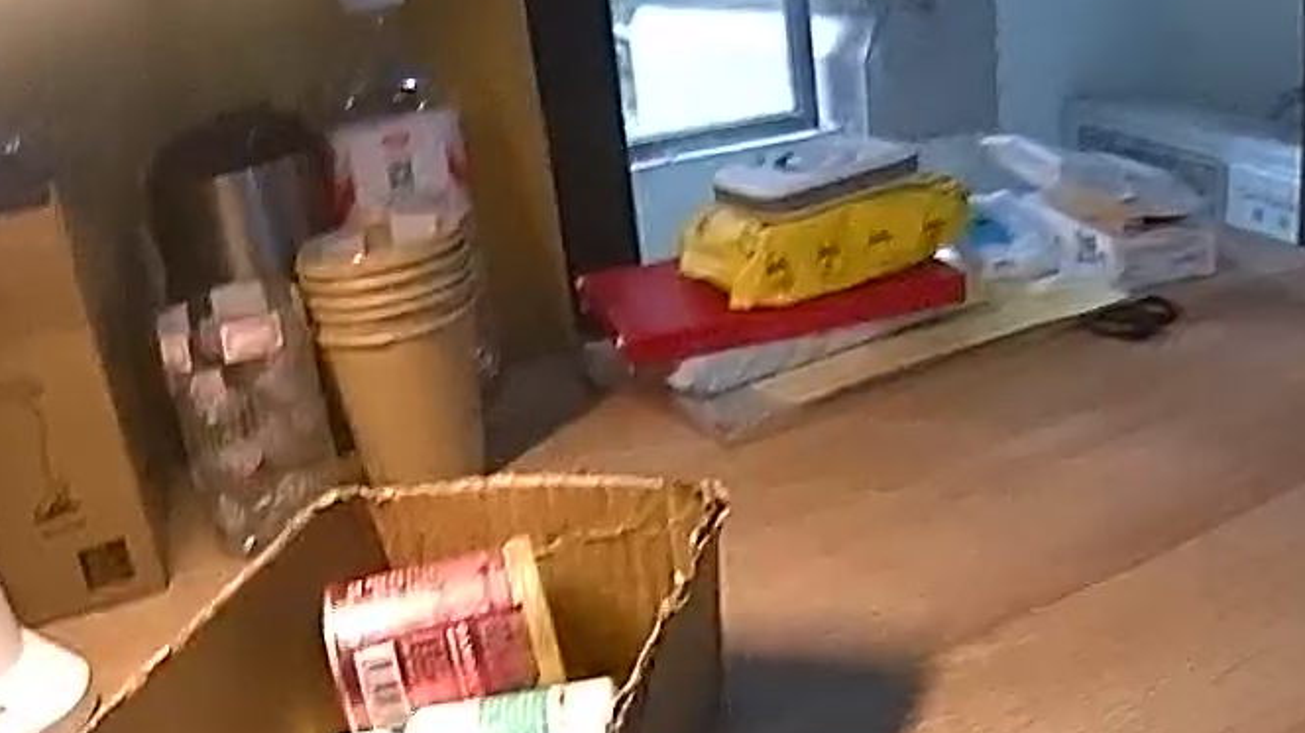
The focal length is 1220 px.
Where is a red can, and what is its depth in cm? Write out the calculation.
Position in the image: (449, 631)
Endpoints: (330, 666), (546, 607)
Apparent span = sqrt((546 - 330)^2 + (666 - 607)^2) = 224 px
Physical span ≈ 6.1 cm
Distance from the camera = focal length * physical span / apparent span = 1220 * 6.1 / 224 = 33.2 cm
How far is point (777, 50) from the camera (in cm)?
238.3
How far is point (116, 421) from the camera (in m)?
0.445
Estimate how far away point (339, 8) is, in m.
0.528
